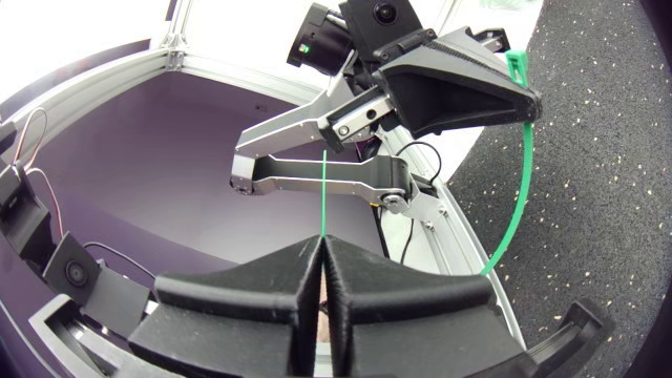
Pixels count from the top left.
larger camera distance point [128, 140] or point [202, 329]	point [128, 140]
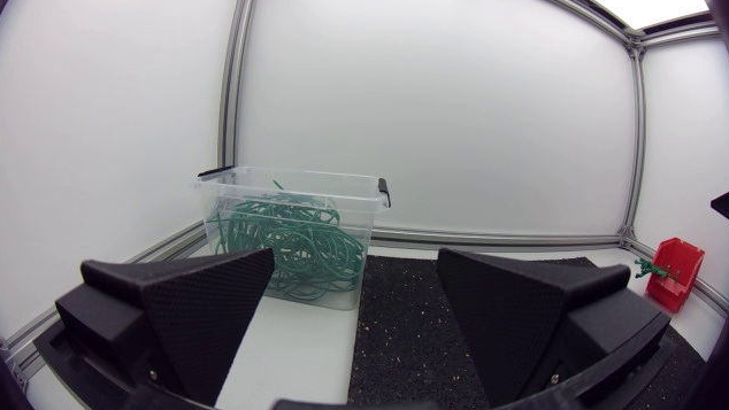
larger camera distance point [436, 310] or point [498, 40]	point [498, 40]
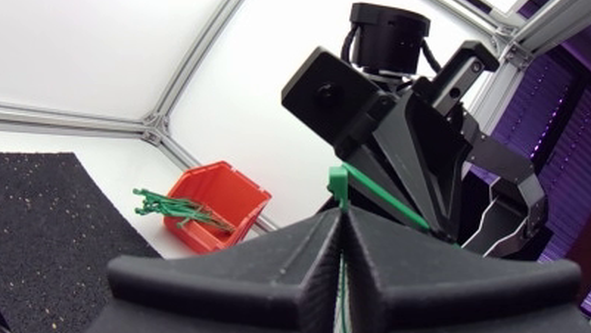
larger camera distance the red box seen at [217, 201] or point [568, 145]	point [568, 145]
